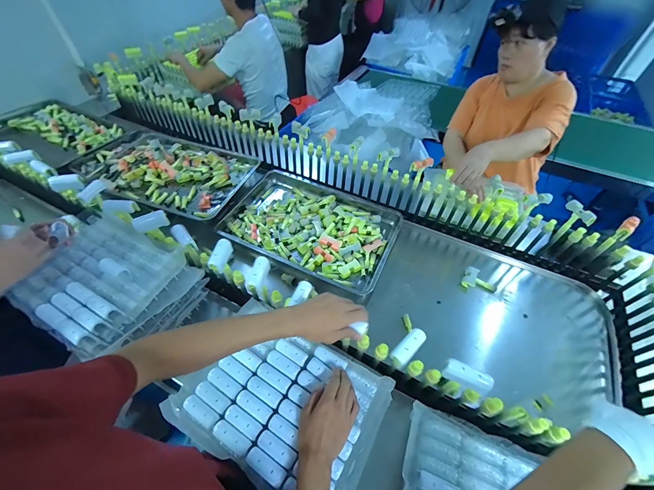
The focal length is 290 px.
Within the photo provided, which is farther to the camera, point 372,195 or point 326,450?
point 372,195

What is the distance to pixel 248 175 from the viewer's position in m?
1.137

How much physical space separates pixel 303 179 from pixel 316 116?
0.404 m

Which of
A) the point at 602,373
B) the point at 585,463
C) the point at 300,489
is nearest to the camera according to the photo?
the point at 585,463

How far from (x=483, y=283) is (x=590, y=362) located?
329 mm

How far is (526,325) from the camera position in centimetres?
98.3

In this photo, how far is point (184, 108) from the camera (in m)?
1.270

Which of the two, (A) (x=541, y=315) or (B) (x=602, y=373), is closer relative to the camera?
(B) (x=602, y=373)

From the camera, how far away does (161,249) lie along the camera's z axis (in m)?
0.737

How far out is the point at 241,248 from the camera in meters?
0.964

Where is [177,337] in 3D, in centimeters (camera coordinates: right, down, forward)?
(-23.7, 14.6, 45.0)

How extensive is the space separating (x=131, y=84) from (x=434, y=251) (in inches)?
61.30

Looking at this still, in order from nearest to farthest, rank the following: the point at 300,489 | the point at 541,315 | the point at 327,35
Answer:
the point at 300,489, the point at 541,315, the point at 327,35

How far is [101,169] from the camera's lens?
1.134 meters

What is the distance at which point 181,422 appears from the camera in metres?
0.548

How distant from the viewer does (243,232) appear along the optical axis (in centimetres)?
101.7

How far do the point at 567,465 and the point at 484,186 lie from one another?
0.873 meters

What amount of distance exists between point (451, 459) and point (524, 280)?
73.0cm

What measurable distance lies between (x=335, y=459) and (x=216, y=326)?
318 millimetres

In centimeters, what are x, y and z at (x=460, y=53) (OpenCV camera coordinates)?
(105.7, -153.0, 229.9)

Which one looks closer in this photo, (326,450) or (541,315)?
(326,450)

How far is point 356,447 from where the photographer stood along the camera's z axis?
540 millimetres

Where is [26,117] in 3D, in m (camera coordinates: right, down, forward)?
(-1.447, -0.610, 1.363)
